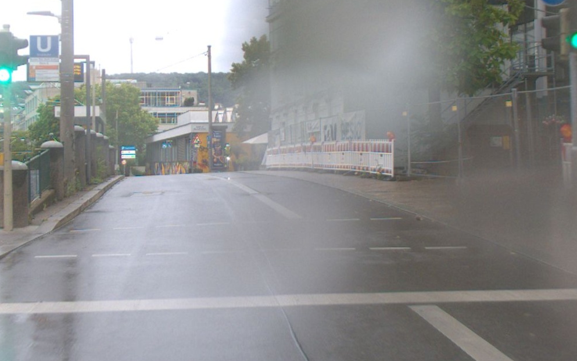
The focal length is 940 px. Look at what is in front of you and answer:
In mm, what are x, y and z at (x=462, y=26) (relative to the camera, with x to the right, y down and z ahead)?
(4992, -4231, 27081)

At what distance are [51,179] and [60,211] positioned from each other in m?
2.47

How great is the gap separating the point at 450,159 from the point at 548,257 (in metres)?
16.8

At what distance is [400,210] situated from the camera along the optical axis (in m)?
16.6

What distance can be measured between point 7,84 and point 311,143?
2328cm

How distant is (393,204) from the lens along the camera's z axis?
1790 cm

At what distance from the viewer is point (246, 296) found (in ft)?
28.0

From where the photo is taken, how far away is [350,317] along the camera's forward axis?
779 centimetres

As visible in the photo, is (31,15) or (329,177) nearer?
(31,15)

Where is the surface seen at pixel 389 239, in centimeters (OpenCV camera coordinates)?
(133, 74, 1259)

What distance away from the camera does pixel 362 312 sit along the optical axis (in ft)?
25.8

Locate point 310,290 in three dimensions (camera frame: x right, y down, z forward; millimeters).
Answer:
(208, 999, 9034)

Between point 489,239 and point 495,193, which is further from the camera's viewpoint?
point 495,193

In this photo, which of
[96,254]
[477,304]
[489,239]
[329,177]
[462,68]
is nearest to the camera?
[477,304]

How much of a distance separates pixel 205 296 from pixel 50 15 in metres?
15.9

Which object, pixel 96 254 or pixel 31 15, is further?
pixel 31 15

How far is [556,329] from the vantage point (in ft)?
23.9

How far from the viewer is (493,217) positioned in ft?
49.3

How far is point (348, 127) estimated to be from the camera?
104 feet

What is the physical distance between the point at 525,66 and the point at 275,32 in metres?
44.0

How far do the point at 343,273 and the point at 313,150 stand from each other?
27.6 m

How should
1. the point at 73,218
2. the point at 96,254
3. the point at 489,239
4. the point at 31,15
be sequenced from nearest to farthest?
the point at 96,254
the point at 489,239
the point at 73,218
the point at 31,15

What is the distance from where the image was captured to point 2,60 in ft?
48.5
